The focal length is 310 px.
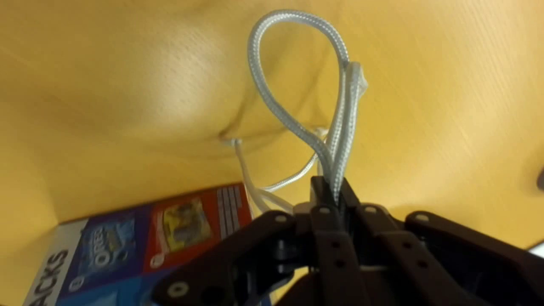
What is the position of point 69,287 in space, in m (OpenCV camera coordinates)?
(-0.196, 0.128, 0.300)

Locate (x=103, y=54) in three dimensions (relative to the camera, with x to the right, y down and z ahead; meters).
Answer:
(-0.161, -0.095, 0.297)

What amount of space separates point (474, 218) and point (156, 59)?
22.31 inches

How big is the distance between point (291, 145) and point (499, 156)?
0.330 meters

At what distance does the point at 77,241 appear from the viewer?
0.352 metres

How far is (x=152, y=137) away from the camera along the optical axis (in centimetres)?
35.1

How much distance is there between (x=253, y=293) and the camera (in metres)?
0.110

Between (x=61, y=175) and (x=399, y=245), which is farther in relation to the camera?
(x=61, y=175)

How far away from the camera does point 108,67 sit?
304 mm

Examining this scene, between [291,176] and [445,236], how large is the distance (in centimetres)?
30.7

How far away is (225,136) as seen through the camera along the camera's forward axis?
0.368 m

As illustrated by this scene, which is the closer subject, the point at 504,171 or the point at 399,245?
the point at 399,245

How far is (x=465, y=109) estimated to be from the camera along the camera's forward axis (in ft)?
1.350

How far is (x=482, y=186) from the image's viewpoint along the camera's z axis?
50.4 cm

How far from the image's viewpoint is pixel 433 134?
16.76 inches

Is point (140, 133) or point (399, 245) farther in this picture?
point (140, 133)

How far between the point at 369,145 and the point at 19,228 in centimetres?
44.9
